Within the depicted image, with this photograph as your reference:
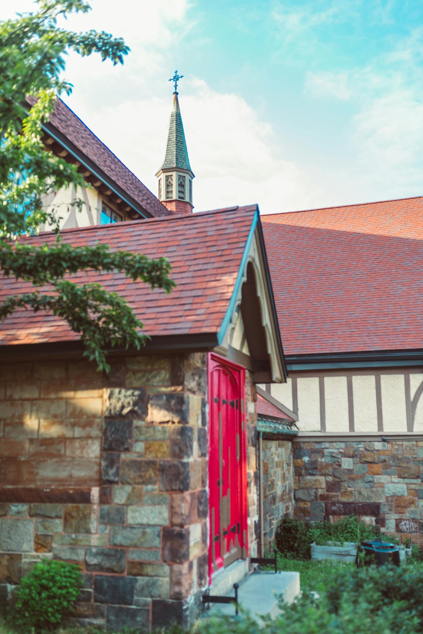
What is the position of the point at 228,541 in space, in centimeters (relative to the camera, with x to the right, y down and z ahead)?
(22, 283, 719)

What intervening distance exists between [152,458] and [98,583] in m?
1.28

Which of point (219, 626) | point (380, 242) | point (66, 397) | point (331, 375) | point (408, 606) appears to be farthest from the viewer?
point (380, 242)

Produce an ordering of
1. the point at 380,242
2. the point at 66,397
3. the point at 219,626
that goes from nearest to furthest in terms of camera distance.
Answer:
the point at 219,626 < the point at 66,397 < the point at 380,242

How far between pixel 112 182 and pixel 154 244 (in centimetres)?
646

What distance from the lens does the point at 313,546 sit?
11195 mm

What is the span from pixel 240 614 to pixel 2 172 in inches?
188

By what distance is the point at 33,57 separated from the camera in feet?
15.8

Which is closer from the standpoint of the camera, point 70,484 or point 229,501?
point 70,484

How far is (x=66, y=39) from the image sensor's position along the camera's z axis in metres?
5.18

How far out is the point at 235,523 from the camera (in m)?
7.48

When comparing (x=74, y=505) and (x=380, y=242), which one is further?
(x=380, y=242)

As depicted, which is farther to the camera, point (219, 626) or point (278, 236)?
point (278, 236)

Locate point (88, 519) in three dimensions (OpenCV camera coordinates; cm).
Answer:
(-121, 199, 561)

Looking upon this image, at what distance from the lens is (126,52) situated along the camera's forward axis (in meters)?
5.47

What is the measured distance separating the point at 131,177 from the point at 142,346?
1265 cm

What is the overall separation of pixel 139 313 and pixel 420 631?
377cm

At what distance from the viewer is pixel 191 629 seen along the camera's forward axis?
17.0ft

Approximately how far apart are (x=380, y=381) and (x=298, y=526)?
3735 mm

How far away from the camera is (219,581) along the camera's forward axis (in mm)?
6336

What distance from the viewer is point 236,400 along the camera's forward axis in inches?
309

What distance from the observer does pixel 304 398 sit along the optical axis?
1338cm

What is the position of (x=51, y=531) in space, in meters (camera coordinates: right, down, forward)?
(-1.60, 2.15, 5.72)
